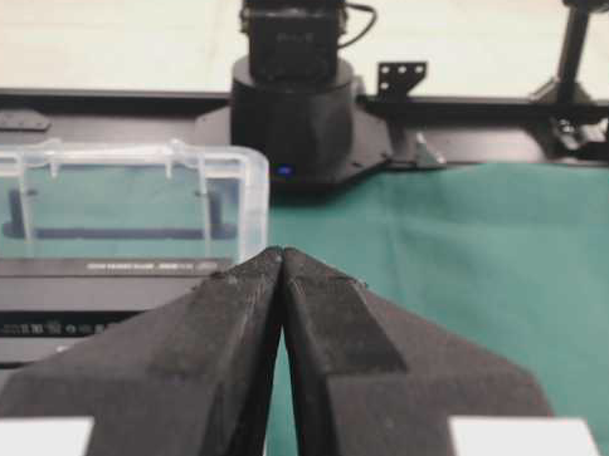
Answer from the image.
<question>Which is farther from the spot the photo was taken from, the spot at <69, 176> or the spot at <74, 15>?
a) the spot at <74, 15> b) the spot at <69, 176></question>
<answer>a</answer>
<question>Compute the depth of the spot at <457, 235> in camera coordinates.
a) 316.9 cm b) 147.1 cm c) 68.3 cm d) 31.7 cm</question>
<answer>c</answer>
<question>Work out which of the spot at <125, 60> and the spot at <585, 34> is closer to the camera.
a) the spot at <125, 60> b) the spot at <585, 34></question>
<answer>b</answer>
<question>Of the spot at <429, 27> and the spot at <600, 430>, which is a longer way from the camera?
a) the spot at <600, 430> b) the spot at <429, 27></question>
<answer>b</answer>
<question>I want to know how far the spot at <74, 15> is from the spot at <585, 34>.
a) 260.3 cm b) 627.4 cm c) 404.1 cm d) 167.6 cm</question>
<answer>a</answer>
